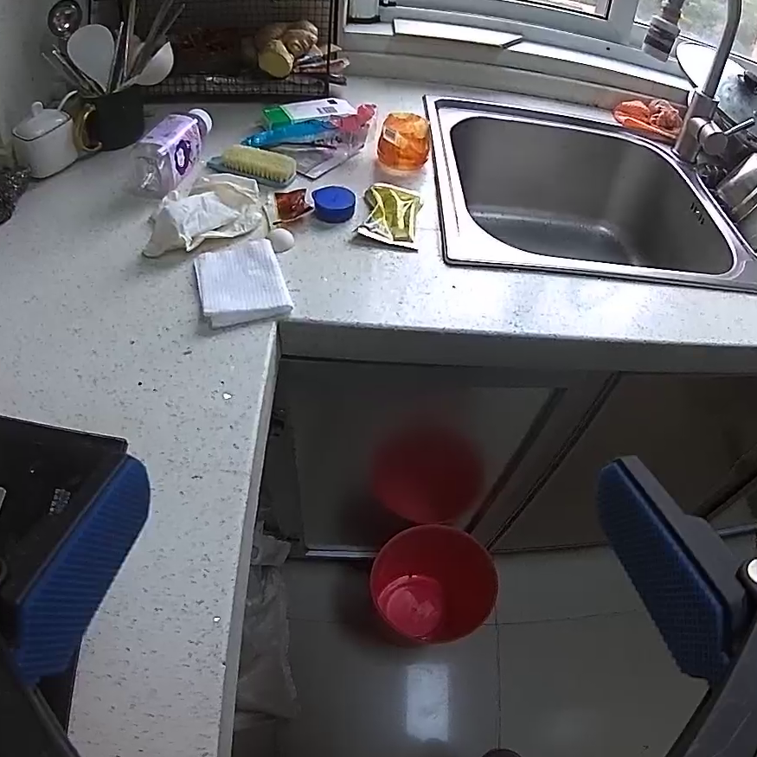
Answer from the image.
### Which half of a non-mirrored copy of this photo contains the white paper towel @ (x=242, y=285), left or right?
left

### If someone blew on the white paper towel @ (x=242, y=285) from the side facing away from the middle of the photo, which way would it drift in the image, left or right?
right

